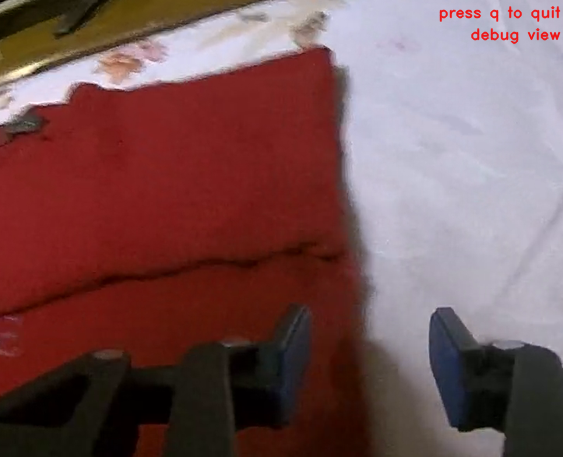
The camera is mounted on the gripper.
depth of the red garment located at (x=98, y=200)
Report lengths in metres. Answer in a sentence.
From the lens, the red garment located at (x=98, y=200) is about 0.287 meters away.
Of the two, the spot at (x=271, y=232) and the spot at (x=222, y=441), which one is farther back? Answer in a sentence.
When the spot at (x=271, y=232) and the spot at (x=222, y=441) are compared by camera distance, the farther is the spot at (x=271, y=232).
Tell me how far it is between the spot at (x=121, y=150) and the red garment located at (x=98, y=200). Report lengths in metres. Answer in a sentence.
The segment joining the spot at (x=121, y=150) and the red garment located at (x=98, y=200) has a length of 0.042 meters.
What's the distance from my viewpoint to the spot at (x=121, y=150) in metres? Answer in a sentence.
The spot at (x=121, y=150) is at a depth of 0.317 meters.
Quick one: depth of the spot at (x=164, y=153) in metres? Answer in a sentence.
By my estimate, the spot at (x=164, y=153) is 0.298 meters from the camera.
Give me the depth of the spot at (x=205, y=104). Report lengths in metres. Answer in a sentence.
Along the camera's viewing axis, the spot at (x=205, y=104) is 0.323 meters out.
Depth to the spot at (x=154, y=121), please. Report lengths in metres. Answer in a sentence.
The camera is separated from the spot at (x=154, y=121) by 0.326 meters.
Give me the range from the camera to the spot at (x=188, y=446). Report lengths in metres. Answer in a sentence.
The depth at the spot at (x=188, y=446) is 0.068 meters.
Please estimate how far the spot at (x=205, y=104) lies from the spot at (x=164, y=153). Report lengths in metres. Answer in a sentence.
The 3D distance between the spot at (x=205, y=104) and the spot at (x=164, y=153) comes to 0.044 meters.
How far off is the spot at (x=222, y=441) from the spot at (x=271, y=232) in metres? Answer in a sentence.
The distance from the spot at (x=271, y=232) to the spot at (x=222, y=441) is 0.162 meters.
